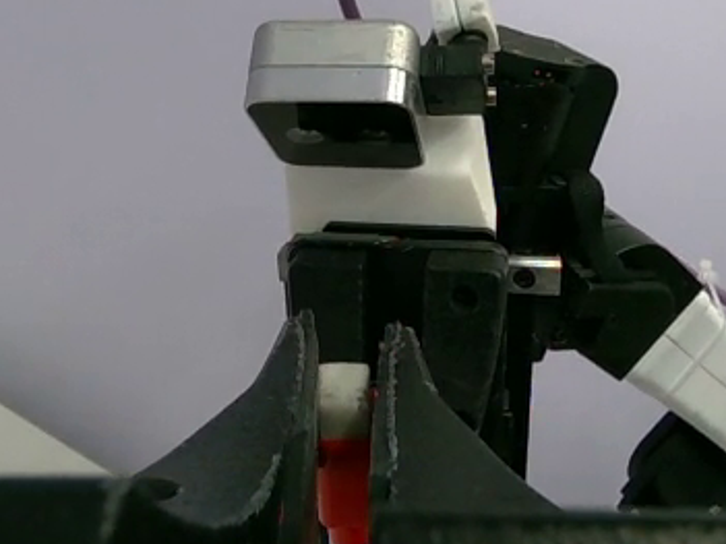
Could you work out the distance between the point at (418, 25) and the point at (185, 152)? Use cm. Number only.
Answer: 26.0
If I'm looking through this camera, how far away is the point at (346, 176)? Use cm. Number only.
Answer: 22.8
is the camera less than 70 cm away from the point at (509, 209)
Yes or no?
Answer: yes
